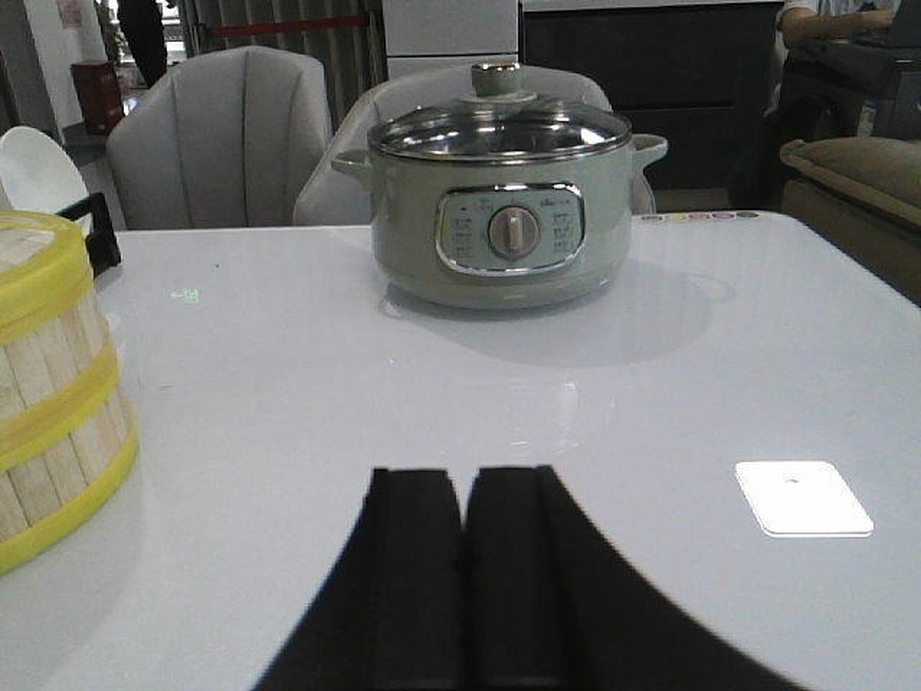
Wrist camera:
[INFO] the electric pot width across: 10.0 in.
